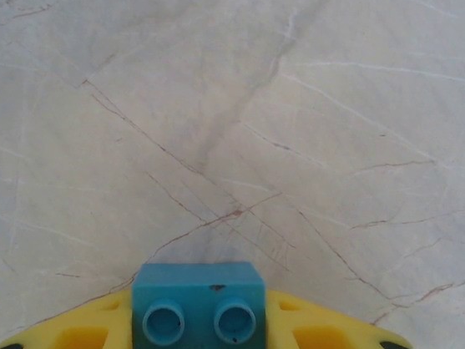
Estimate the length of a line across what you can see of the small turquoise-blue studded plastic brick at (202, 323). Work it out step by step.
True span ≈ 3.0 cm
Endpoints: (132, 323), (265, 323)
Span in pixels = 265 - 132 = 133 px
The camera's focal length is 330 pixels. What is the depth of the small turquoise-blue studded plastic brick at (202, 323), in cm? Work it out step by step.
Depth = focal length · true span / span in pixels = 330 · 3.0 / 133 = 7.4 cm
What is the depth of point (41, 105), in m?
0.093
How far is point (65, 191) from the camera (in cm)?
9.4
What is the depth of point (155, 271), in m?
0.087
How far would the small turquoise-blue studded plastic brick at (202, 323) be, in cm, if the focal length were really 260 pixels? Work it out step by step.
Depth = focal length · true span / span in pixels = 260 · 3.0 / 133 = 5.9 cm
